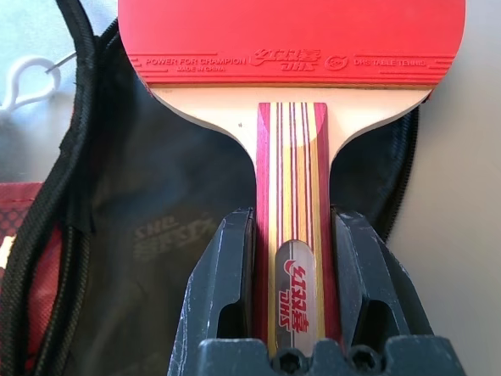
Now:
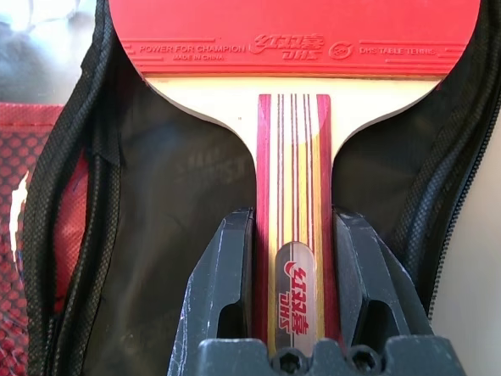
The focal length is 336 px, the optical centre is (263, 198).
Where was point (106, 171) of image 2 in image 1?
[77, 239]
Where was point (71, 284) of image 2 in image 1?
[42, 343]
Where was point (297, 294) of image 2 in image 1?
moved
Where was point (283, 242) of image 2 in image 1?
moved
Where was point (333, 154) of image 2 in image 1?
moved
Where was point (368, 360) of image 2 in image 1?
on the gripper
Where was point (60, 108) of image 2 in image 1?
[39, 184]
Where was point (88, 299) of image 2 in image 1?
[57, 356]
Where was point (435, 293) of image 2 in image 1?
hidden
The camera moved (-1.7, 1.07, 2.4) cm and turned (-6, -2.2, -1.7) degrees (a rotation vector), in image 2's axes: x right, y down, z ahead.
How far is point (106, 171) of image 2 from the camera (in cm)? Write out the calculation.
Match in image 1: (77, 239)
Lens distortion: small
Corrected for the turn = (77, 239) rotated by (6, 2.2, 1.7) degrees = (94, 198)
Shift in y = 198 - 171 = 27 px
Pixels from centre = 198 - 198 = 0 px
Depth = (focal length * move down - pixels from centre * move ahead) / shift = (336 * 1.07 - 0 * 2.4) / 27 = (359.52 - 0) / 27 = 359.52 / 27 = 13.3 cm
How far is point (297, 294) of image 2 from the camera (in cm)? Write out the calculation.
Match in image 1: it moved, so can't triangulate
Estimated depth ≈ 10.0 cm
